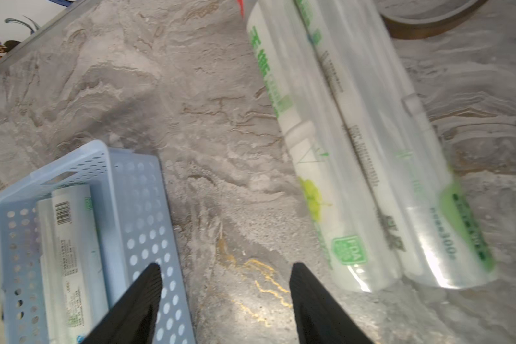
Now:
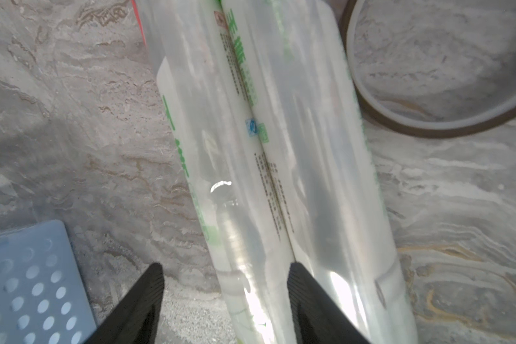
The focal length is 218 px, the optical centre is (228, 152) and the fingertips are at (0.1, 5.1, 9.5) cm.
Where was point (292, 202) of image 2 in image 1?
[339, 70]
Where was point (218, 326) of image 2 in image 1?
[282, 221]
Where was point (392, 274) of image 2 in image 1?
[414, 96]
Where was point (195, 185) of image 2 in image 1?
[273, 76]
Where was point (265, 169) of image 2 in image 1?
[318, 59]
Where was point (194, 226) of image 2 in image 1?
[262, 139]
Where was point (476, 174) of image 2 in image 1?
[474, 54]
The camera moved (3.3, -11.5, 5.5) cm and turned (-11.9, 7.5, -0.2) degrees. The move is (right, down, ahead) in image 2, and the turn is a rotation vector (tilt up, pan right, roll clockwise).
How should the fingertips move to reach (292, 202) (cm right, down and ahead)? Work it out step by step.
Match in image 1: (339, 70)
Lens distortion: small
Without the rotation = (339, 70) rotated by (11.9, -7.5, 0.2) degrees = (315, 20)
Shift in y = 20 - 202 = -182 px
Pixels from centre = 20 - 152 = -132 px
Depth = (focal length * move down - pixels from centre * move ahead) / shift = (218 * (-11.5) - (-132) * 5.5) / (-182) = (-2507 - (-726)) / (-182) = -1781 / (-182) = 9.8 cm
Right of the camera = (x - centre x) * depth / focal length = (292 - 228) * 9.8 / 218 = 2.9 cm
Down from the camera = (y - centre y) * depth / focal length = (202 - 152) * 9.8 / 218 = 2.2 cm
Offset = (right, down, depth) - fingertips = (2.9, 2.2, 9.8) - (0.1, 5.1, 9.5) = (2.8, -2.9, 0.3) cm
Would closing now pinch that exact spot? no
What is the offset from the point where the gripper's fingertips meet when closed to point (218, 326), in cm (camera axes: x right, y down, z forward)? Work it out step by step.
Match in image 1: (282, 221)
Lens distortion: small
Without the rotation = (282, 221) rotated by (11.9, -7.5, 0.2) degrees = (251, 173)
Shift in y = 173 - 326 = -153 px
Pixels from centre = 173 - 152 = 21 px
Depth = (focal length * move down - pixels from centre * move ahead) / shift = (218 * (-11.5) - 21 * 5.5) / (-153) = (-2507 - 115.5) / (-153) = -2622.5 / (-153) = 17.1 cm
Right of the camera ~ -0.7 cm
Down from the camera ~ 12.7 cm
Offset = (right, down, depth) - fingertips = (-0.7, 12.7, 17.1) - (0.1, 5.1, 9.5) = (-0.8, 7.6, 7.6) cm
Would closing now pinch that exact spot? no
